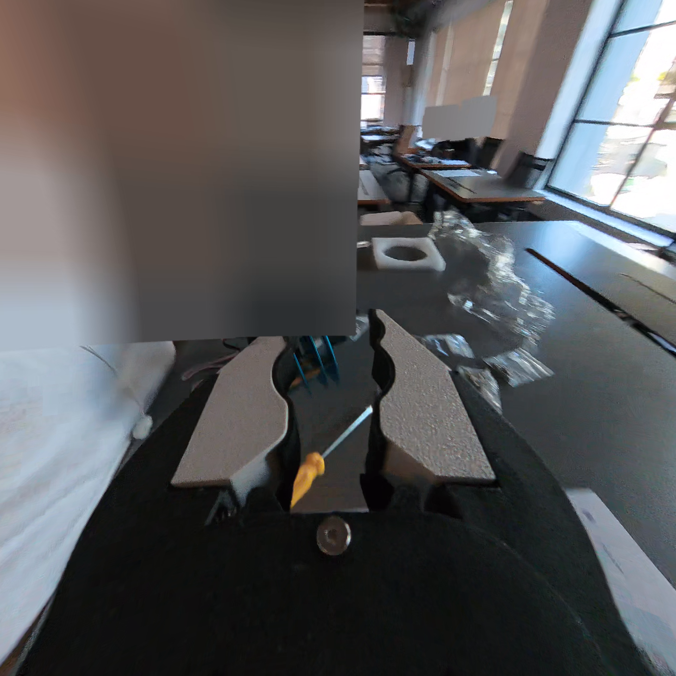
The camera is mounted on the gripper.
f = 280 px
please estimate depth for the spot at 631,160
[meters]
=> about 3.22 m
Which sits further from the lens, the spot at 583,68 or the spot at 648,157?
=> the spot at 583,68
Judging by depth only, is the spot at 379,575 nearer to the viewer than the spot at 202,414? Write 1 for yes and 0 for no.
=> 1
